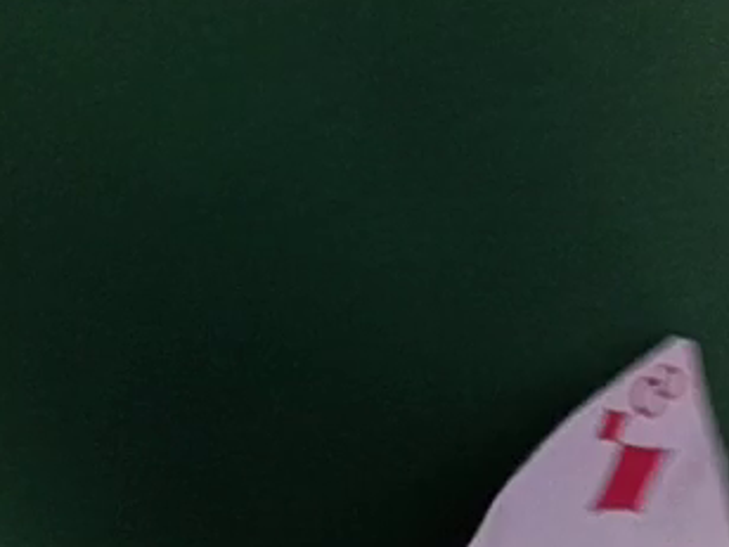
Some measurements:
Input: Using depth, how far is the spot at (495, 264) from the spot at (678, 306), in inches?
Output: About 1.1 inches.
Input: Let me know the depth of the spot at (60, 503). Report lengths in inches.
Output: About 3.2 inches.
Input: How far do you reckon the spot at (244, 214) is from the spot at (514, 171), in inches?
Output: About 1.3 inches.
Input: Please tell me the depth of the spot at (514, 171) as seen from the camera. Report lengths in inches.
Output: About 3.7 inches.
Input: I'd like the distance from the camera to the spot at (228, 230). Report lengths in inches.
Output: About 3.3 inches.
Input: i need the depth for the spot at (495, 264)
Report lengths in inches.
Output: About 3.7 inches.
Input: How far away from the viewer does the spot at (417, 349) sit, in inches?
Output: About 3.6 inches.
